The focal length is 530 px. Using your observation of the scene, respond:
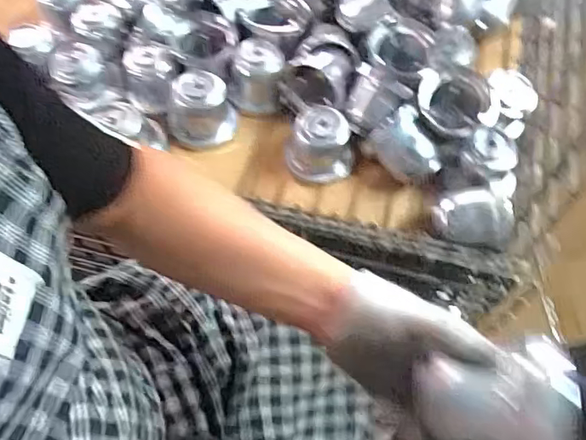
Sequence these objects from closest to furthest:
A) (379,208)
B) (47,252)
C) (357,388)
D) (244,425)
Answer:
(47,252) < (244,425) < (357,388) < (379,208)

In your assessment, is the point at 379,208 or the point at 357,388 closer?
the point at 357,388

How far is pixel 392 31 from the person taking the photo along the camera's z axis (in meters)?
0.704

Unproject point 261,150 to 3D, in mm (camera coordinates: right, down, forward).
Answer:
(-45, -97, 737)

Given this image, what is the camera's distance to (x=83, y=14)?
77.7 cm

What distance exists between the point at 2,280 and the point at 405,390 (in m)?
0.260

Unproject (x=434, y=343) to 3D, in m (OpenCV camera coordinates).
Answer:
(0.094, 0.082, 0.350)

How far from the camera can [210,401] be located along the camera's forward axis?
1.605 feet

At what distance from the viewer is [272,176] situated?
72.0cm

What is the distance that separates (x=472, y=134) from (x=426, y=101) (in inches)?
2.91

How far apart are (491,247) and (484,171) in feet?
0.303

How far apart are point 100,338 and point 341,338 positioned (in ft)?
0.610

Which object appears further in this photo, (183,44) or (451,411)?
(183,44)

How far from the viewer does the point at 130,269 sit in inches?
21.46

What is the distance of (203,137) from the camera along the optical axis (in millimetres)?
718

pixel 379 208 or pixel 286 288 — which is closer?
pixel 286 288

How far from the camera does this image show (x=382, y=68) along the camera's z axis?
2.215 feet

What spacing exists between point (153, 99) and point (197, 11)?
0.474 feet

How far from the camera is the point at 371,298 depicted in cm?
37.8

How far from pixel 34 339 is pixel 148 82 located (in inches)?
21.02

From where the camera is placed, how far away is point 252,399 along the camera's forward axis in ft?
1.763

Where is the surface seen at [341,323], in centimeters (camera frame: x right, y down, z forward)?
(3.5, 7.6, 38.8)

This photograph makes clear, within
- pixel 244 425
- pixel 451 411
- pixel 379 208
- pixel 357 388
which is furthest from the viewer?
pixel 379 208
